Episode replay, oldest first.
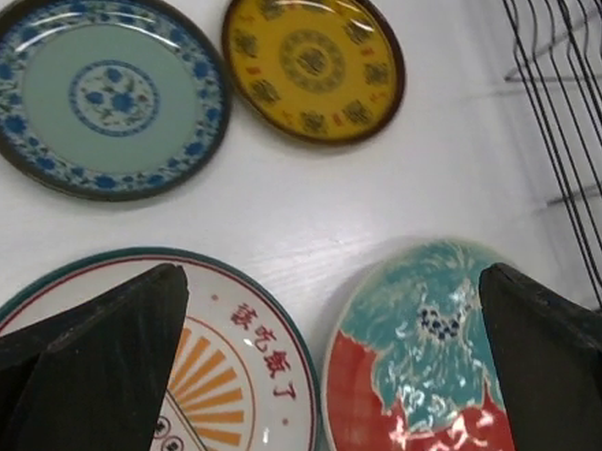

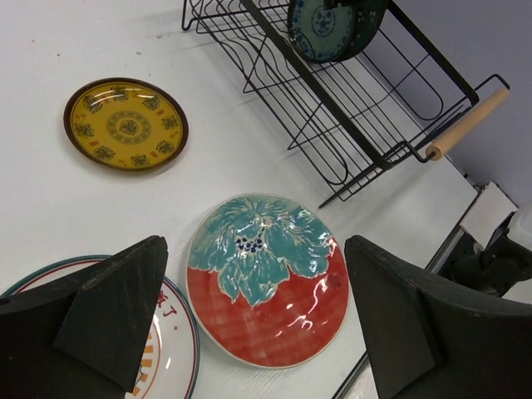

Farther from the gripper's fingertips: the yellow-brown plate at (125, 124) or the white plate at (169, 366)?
The yellow-brown plate
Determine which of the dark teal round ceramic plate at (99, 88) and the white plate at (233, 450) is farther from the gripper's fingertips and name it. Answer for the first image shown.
The dark teal round ceramic plate
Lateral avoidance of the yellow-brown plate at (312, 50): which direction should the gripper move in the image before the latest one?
Right
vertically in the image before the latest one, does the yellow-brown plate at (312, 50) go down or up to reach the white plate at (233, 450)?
Down
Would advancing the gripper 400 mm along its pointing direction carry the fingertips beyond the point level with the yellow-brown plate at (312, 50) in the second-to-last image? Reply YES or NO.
YES
